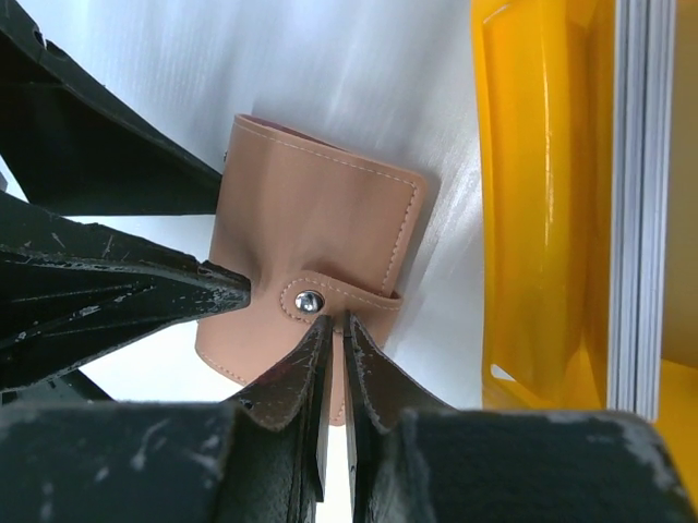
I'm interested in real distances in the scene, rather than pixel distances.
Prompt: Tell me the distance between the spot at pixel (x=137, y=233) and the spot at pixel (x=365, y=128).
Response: About 137 mm.

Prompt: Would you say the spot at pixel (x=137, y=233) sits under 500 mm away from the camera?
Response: Yes

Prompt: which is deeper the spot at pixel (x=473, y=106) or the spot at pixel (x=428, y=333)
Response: My answer is the spot at pixel (x=428, y=333).

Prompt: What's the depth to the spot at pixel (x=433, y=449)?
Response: 33 mm or so.

